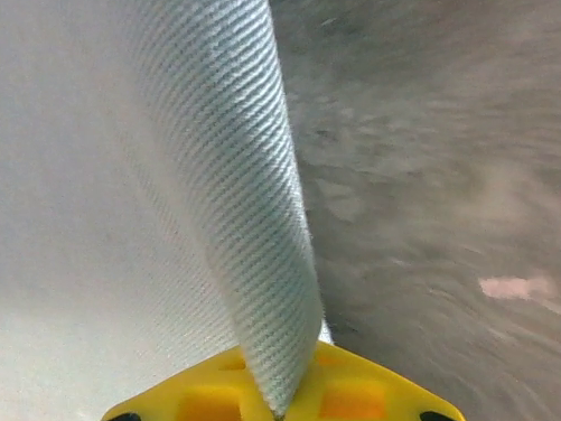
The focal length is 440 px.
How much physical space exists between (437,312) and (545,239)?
39 millimetres

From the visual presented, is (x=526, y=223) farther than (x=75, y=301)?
No

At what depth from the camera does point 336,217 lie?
142mm

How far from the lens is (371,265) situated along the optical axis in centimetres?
14.3

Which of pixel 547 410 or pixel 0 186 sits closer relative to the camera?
pixel 547 410

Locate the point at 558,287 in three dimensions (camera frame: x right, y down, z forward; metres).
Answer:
(0.075, 0.021, 0.119)

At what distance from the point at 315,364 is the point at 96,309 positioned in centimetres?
14.9

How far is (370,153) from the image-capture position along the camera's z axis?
0.129 m

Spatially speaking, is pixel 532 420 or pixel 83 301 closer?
pixel 532 420

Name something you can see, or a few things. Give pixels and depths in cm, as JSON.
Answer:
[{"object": "cloth", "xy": [250, 153], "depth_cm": 7.4}]

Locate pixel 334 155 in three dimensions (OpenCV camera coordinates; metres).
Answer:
(0.016, -0.017, 0.135)

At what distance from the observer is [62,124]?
171mm

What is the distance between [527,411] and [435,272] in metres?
0.052

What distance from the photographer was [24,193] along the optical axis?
0.194 m

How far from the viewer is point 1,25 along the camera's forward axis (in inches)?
6.56

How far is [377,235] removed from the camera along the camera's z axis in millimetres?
138

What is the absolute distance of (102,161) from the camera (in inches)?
6.62

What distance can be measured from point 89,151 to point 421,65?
12.6 centimetres
